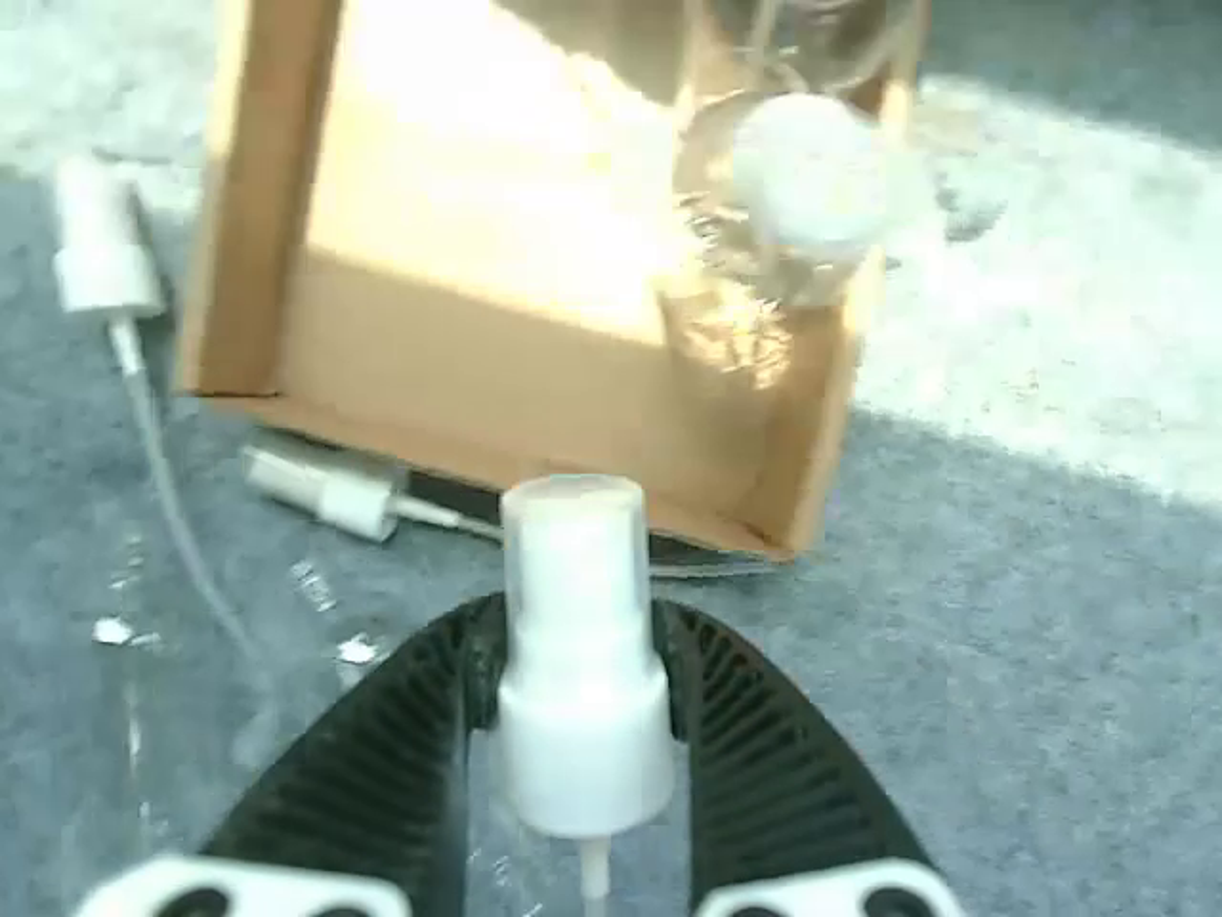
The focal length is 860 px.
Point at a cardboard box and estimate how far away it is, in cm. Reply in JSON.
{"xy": [426, 281], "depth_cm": 24.2}
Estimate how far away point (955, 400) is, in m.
0.253
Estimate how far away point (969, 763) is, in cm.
26.2
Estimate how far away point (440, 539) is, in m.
0.249
